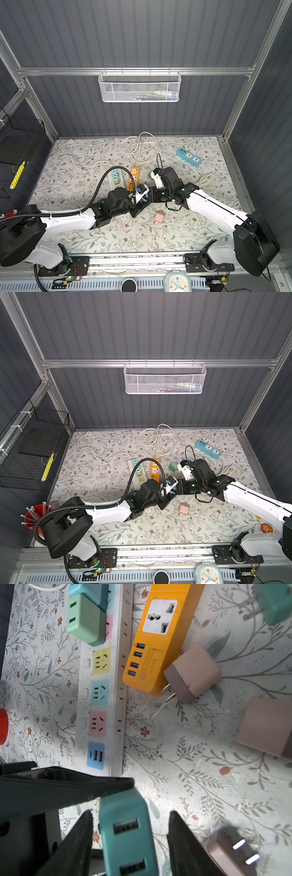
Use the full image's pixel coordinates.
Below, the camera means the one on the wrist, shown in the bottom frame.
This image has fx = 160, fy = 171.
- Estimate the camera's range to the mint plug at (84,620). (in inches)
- The camera is 7.6 inches from the mint plug at (84,620).
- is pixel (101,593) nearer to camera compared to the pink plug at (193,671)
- no
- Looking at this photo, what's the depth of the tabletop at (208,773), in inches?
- I'd estimate 7.4 inches.
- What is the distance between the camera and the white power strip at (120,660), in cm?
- Estimated at 22.0 centimetres.
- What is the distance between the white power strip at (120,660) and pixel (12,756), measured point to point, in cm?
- It's about 42.8 centimetres.
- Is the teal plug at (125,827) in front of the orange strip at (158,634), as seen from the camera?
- yes
